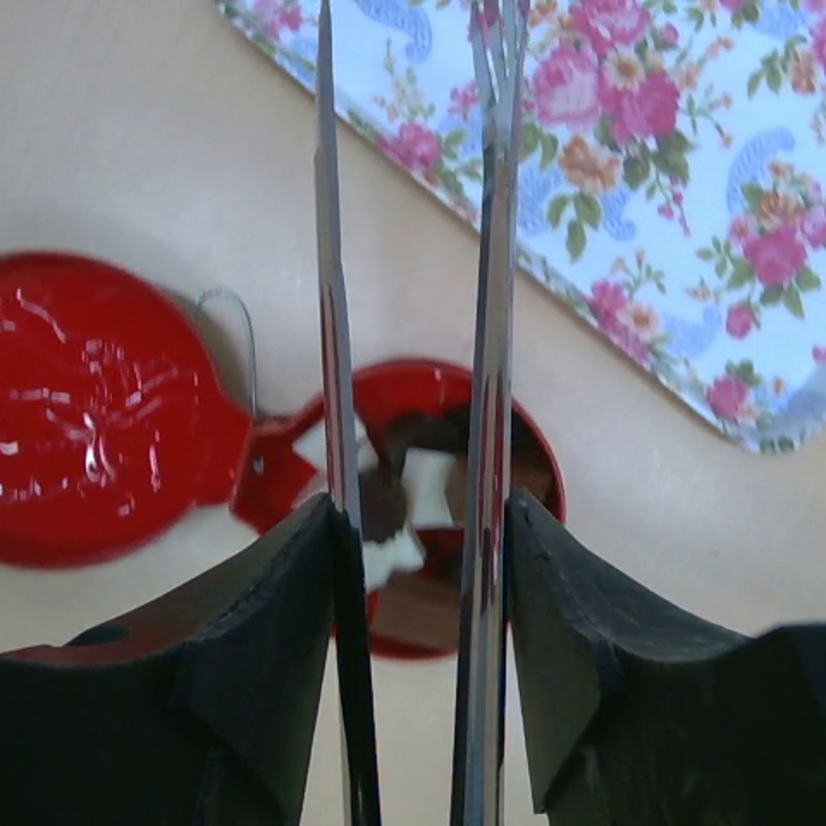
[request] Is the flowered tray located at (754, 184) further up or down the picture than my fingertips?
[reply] up
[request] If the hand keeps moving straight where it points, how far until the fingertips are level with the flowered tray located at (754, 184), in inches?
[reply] approx. 6.5 in
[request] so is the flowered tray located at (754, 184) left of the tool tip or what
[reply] no
